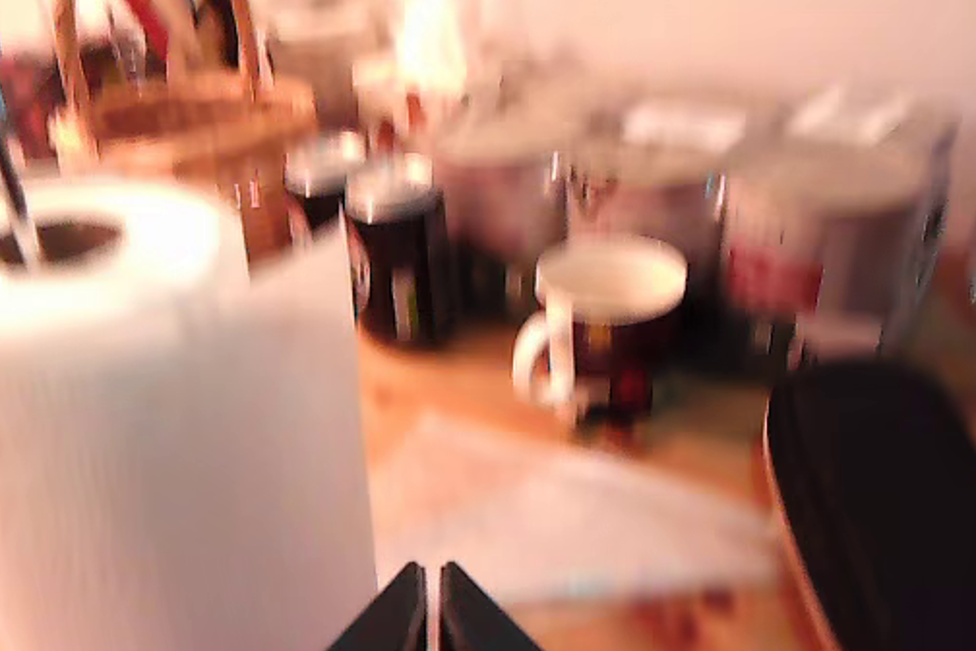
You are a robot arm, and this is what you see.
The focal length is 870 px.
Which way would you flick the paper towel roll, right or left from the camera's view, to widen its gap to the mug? left
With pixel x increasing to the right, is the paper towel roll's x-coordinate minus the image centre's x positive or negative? negative
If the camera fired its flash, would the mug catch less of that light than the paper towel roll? yes
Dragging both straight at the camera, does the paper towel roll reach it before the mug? yes
